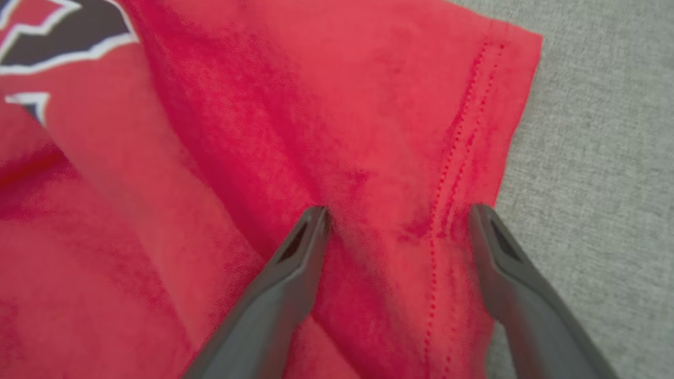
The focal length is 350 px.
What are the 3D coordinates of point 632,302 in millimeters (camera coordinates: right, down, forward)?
(85, 33, 91)

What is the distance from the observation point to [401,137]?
123 millimetres

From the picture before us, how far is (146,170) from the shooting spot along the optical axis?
0.117m

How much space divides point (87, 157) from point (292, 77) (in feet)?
0.233

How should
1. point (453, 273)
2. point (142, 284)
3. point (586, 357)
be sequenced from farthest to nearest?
point (142, 284), point (453, 273), point (586, 357)

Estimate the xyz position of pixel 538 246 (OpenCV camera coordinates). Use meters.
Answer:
(0.062, 0.018, 0.102)

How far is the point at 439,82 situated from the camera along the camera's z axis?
129 millimetres

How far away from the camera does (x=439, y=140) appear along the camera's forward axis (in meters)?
0.121

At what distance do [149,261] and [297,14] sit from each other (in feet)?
0.348

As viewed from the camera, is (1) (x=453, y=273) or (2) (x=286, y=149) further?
(2) (x=286, y=149)

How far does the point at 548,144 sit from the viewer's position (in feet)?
0.375

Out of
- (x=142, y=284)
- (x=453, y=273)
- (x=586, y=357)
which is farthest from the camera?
(x=142, y=284)

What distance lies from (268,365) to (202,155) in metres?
0.085

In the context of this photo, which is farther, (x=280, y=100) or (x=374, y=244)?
(x=280, y=100)

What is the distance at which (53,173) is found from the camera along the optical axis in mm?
137

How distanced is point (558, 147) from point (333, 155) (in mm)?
78

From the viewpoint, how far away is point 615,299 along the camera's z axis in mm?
92

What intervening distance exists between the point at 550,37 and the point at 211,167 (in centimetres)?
14.3

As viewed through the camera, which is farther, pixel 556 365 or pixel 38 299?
pixel 38 299

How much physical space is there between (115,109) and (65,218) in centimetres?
4.9

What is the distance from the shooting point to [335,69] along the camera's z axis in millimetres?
134

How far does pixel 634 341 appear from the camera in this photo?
87 mm

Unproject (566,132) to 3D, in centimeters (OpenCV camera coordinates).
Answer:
(8.1, -2.0, 11.5)
